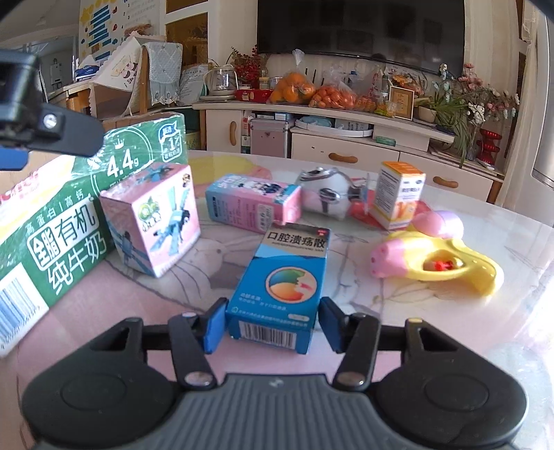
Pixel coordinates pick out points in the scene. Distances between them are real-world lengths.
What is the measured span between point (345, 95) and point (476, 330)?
118.3 cm

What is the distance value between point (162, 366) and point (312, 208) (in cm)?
19.3

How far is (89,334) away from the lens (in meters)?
0.137

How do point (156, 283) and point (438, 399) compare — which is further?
point (156, 283)

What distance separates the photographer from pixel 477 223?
0.269 meters

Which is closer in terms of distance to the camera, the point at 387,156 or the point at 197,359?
the point at 197,359

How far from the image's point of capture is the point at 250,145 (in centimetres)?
129.1

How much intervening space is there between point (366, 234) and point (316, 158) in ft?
3.429

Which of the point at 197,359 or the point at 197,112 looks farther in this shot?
the point at 197,112

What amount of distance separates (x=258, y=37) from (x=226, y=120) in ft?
1.853

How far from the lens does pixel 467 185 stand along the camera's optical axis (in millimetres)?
967

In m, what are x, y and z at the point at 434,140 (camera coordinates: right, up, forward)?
(0.803, 0.508, 1.041)

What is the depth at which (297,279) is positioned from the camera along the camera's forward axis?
0.134 metres

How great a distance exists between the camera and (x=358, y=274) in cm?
19.9

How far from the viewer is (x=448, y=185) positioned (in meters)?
1.003

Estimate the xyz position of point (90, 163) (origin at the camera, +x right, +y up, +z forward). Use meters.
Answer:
(-0.150, 0.063, 0.161)

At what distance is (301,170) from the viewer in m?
0.384

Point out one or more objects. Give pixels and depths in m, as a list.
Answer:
- table (432, 311): 0.163 m
- pink cube box (152, 217): 0.168 m
- orange-topped box (399, 195): 0.221 m
- green-printed cardboard box (58, 221): 0.144 m
- long pink carton (252, 204): 0.225 m
- blue medicine box (281, 287): 0.130 m
